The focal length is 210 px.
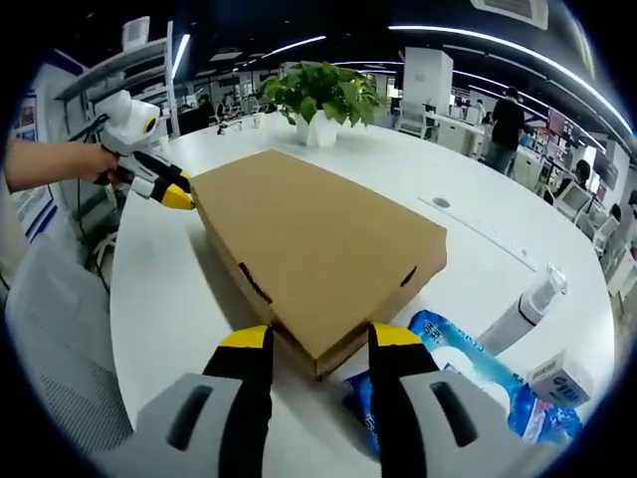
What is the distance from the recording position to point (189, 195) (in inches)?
10.68

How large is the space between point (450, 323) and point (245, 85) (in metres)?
7.03

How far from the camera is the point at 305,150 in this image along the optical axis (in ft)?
2.02

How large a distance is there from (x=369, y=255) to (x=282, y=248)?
0.194 feet

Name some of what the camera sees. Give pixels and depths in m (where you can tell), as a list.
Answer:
- small carton (559, 380)
- blue soft packet (469, 373): 0.106 m
- white pump bottle (523, 311)

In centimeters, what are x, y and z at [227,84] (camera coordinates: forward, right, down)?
(463.1, -276.0, -454.0)

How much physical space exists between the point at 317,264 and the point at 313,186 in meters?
0.10

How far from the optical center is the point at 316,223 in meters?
0.16

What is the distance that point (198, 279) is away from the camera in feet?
0.76

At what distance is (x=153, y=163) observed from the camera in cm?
22.5

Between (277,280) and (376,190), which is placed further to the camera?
(376,190)

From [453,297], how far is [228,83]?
704.1 centimetres

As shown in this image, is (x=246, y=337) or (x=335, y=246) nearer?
(x=246, y=337)

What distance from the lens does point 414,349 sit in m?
0.08

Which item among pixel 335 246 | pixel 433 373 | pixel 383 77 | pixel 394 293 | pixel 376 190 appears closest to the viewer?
pixel 433 373

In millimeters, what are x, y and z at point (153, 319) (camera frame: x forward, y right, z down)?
(179, -199, 101)

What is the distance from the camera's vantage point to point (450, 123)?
2.17 meters

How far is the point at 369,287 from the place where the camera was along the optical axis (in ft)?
0.38
